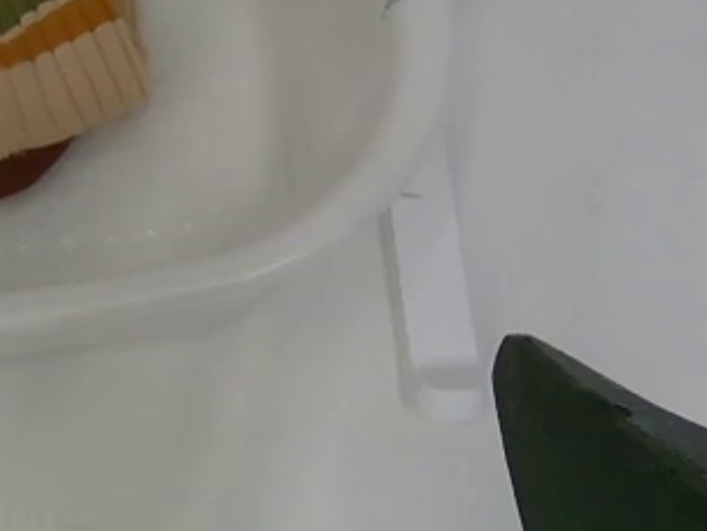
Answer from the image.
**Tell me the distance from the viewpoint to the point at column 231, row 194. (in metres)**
0.407

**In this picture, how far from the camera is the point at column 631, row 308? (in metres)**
0.426

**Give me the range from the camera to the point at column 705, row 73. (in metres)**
0.472

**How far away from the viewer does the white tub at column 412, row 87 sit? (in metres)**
0.274

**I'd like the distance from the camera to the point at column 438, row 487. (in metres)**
0.385

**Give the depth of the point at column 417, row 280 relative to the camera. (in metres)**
0.403

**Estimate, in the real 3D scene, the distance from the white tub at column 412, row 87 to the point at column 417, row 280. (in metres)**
0.142

